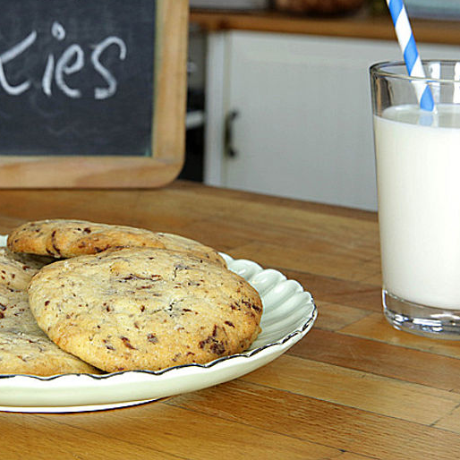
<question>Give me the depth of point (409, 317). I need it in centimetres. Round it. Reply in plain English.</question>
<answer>The camera is 67 cm from point (409, 317).</answer>
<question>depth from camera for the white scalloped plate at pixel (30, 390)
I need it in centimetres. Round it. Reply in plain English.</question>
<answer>Maybe 54 cm.</answer>
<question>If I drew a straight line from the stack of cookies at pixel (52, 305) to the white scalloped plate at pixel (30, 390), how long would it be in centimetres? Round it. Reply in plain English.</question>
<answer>That's roughly 4 cm.</answer>
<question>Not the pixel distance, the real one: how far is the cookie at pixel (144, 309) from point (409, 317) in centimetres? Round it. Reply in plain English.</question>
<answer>About 16 cm.</answer>
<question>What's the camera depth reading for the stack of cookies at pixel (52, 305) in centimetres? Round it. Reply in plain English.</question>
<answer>Around 57 cm.</answer>
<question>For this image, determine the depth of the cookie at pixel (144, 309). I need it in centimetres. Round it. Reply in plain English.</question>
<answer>It's 57 cm away.</answer>
